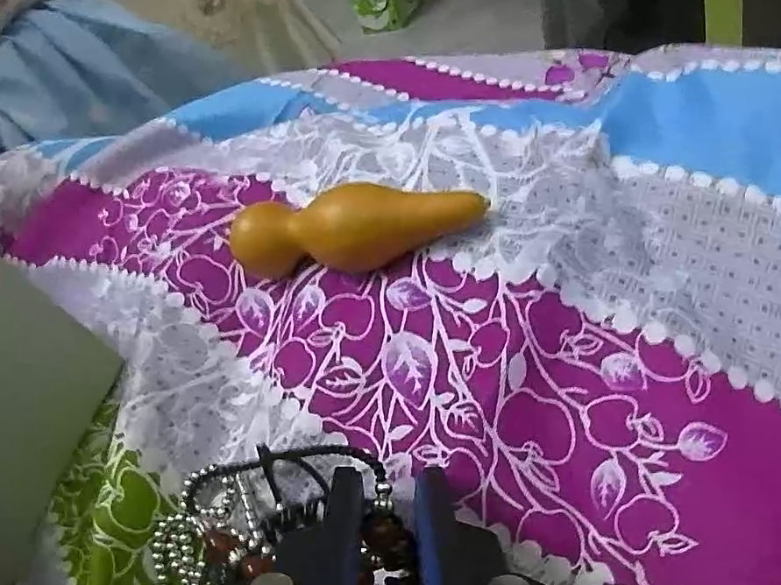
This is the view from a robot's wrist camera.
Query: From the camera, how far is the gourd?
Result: The gourd sits about 164 mm away.
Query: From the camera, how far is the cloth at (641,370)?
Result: The cloth at (641,370) sits about 128 mm away.
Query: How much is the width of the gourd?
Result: Approximately 29 mm.
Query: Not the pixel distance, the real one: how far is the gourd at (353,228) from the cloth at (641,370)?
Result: I get 94 mm.
